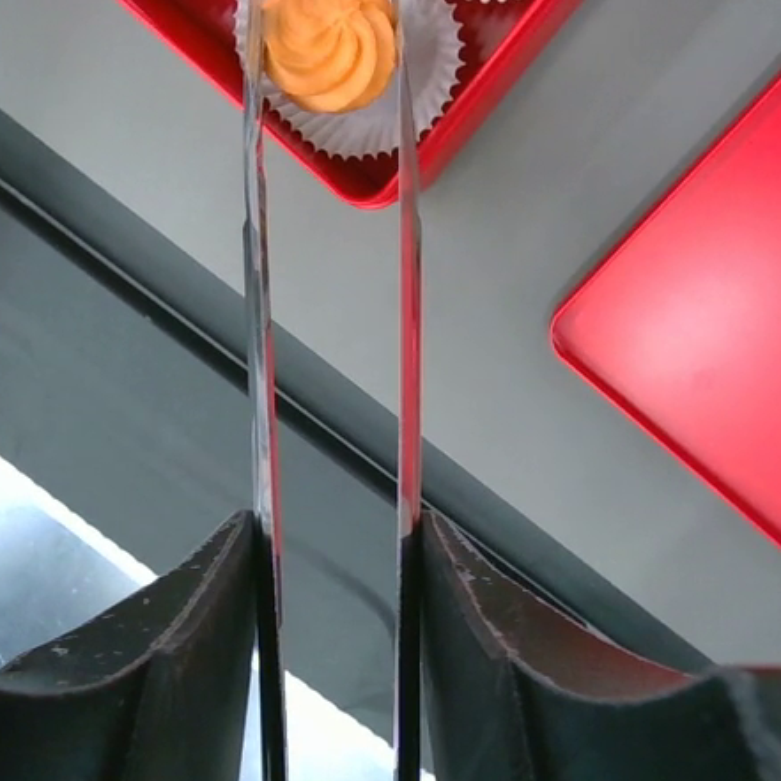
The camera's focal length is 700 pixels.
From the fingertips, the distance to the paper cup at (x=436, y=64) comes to 14.7cm.
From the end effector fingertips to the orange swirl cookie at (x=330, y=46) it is 10.8cm.
